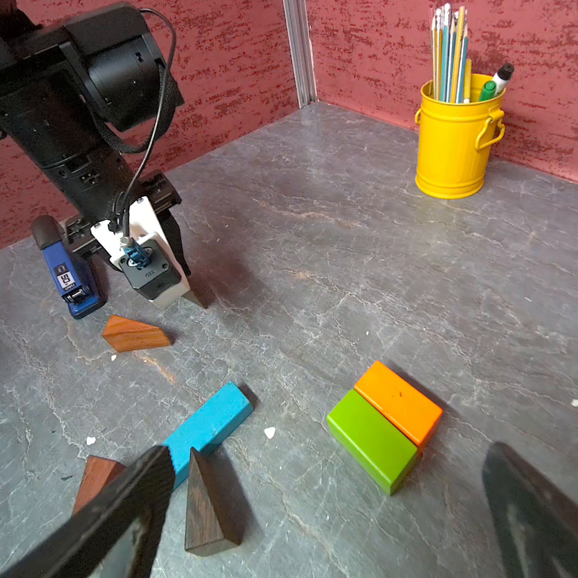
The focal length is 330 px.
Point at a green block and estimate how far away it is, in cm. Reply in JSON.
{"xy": [364, 432], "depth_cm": 22.8}
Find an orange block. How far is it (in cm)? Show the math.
Position in the image: (400, 402)
Edge pixels: (386, 418), (414, 388)
Size in the image = sqrt((414 - 386)^2 + (418 - 388)^2) = 41 px
Actual size ≈ 2.9 cm
Depth = focal length * actual size / size in the image = 330 * 2.9 / 41 = 23.3 cm
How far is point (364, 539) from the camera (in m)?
0.213
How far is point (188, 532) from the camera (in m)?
0.203
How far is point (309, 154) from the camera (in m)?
0.576
